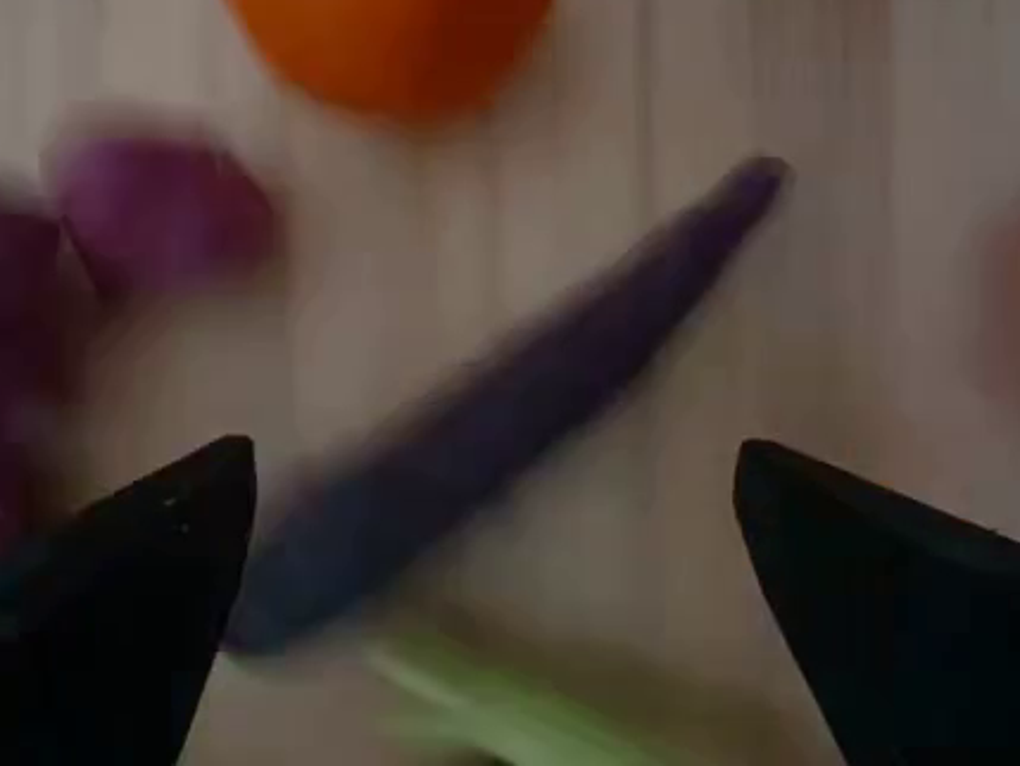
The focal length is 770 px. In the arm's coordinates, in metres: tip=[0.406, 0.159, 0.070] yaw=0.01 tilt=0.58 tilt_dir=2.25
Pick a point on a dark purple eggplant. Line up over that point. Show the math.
Dark purple eggplant: at (386, 505)
Where the gripper would land: (610, 457)
Gap right in the image ≈ -0.043 m
Gap up in the image ≈ -0.010 m
Image right, in the arm's axes = (cos(yaw), sin(yaw)) = (cos(0.01), sin(0.01)) = (1.000, 0.010)
Image up, in the arm's axes = (-sin(yaw), cos(yaw)) = (-0.010, 1.000)
Move = gap right · image right + gap up · image up = -0.043 · (1.000, 0.010) + (-0.010) · (-0.010, 1.000) = (-0.043, -0.010) m
Target = tip + move = (0.406, 0.159) + (-0.043, -0.010) = (0.363, 0.149) m
Distance to move = √((-0.043)² + (-0.010)²) = 0.044 m
Lined up already (within 0.02 m)? 0.044 ≥ 0.02, so no
